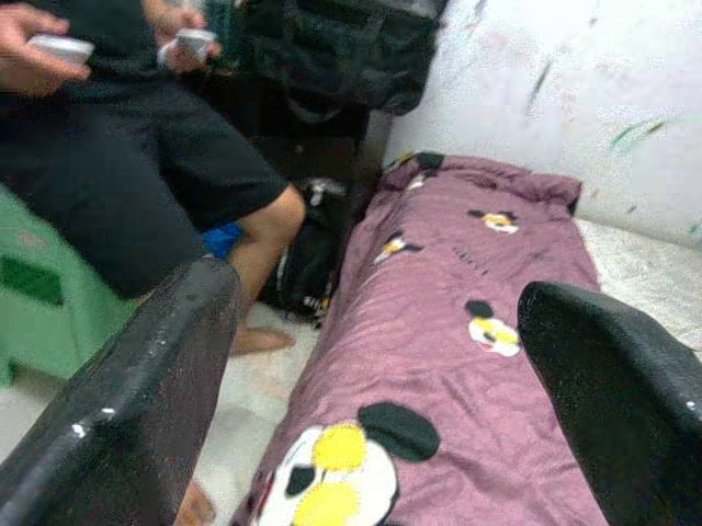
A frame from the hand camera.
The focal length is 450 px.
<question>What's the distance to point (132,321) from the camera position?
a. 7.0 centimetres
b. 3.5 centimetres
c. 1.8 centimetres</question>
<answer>a</answer>
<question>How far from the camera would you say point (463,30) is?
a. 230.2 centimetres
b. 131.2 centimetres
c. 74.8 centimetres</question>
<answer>b</answer>
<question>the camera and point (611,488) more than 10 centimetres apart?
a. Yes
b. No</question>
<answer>b</answer>
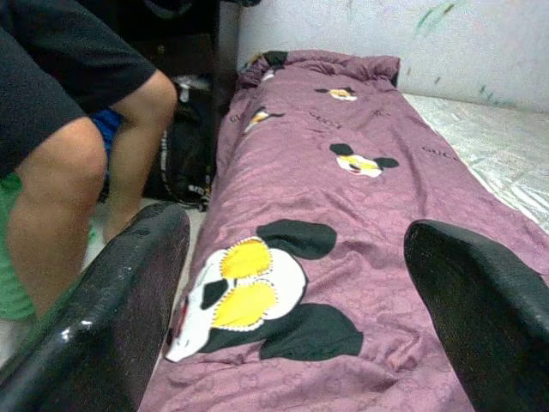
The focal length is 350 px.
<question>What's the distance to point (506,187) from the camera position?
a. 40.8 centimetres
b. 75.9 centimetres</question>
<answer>b</answer>
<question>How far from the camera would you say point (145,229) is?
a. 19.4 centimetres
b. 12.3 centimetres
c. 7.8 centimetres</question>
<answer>c</answer>
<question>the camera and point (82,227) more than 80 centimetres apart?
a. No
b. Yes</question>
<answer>a</answer>
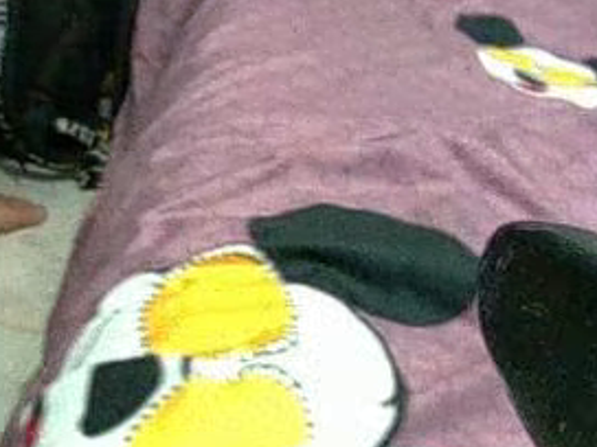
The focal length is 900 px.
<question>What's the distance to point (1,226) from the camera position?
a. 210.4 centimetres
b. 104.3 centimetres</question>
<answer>b</answer>
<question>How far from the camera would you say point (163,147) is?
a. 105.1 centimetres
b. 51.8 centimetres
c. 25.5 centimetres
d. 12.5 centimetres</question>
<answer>b</answer>
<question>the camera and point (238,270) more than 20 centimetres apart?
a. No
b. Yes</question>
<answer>b</answer>
